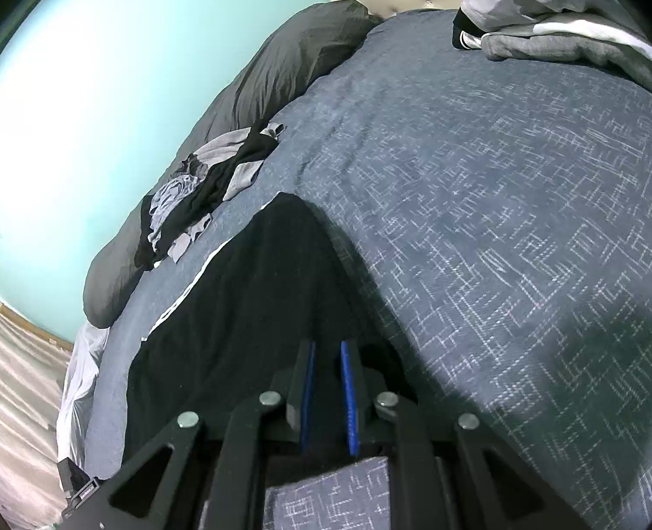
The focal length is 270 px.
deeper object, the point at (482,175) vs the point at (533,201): the point at (482,175)
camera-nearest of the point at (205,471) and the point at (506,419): the point at (205,471)
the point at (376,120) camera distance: 308 millimeters
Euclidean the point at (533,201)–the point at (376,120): 252 millimeters
